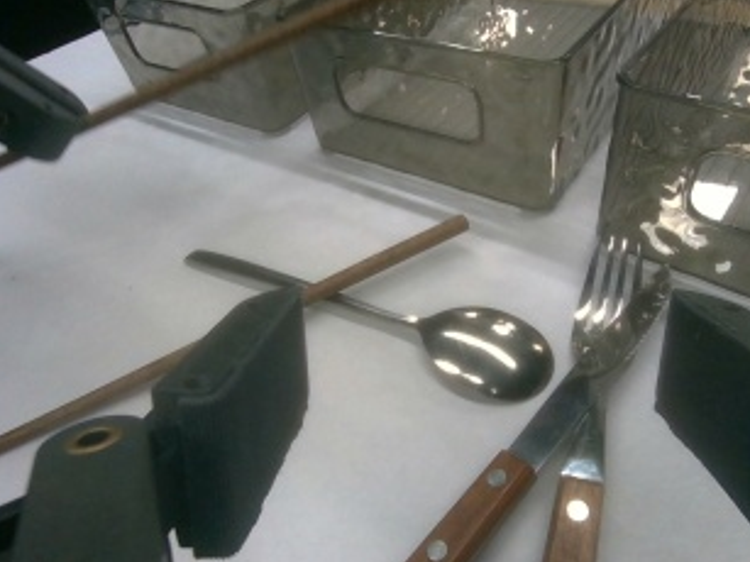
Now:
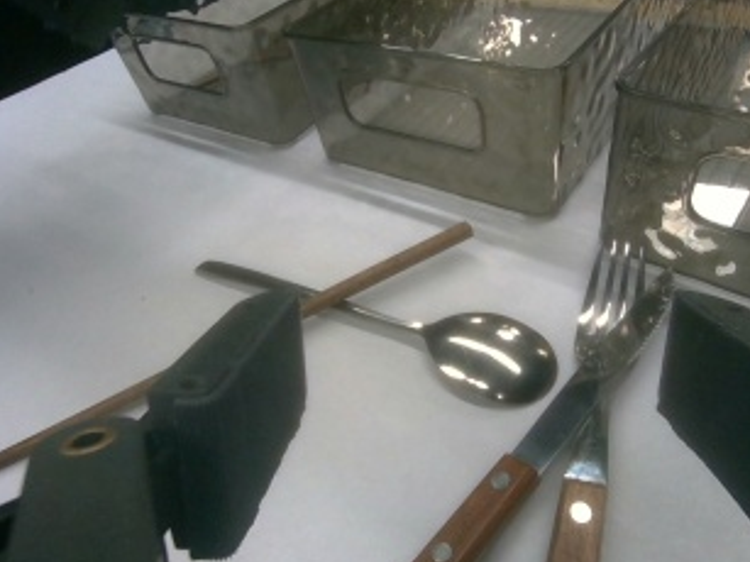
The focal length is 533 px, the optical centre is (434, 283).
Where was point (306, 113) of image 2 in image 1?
[299, 101]
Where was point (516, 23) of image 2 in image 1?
[512, 13]
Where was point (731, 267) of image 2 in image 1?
[727, 265]
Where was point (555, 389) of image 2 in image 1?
[551, 385]
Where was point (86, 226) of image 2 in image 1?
[71, 213]
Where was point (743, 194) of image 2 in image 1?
[741, 191]
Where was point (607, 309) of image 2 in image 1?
[603, 305]
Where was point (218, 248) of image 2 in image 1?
[208, 237]
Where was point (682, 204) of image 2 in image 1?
[682, 200]
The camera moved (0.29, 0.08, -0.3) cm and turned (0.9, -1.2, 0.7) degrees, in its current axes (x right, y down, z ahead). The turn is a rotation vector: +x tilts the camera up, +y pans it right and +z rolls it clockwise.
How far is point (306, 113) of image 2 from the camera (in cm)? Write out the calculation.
Match in image 1: (299, 101)
Lens distortion: small
With the camera's turn undone = (299, 101) rotated by (-0.9, 1.2, -0.7) degrees = (309, 113)
Parallax in x = 309 - 306 = 3 px, too small to triangulate
Depth ≈ 34.2 cm
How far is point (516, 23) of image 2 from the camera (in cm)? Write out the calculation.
Match in image 1: (512, 13)
Lens distortion: small
With the camera's turn undone = (512, 13) rotated by (-0.9, 1.2, -0.7) degrees = (520, 22)
Parallax in x = 520 - 516 = 4 px, too small to triangulate
Depth ≈ 42.6 cm
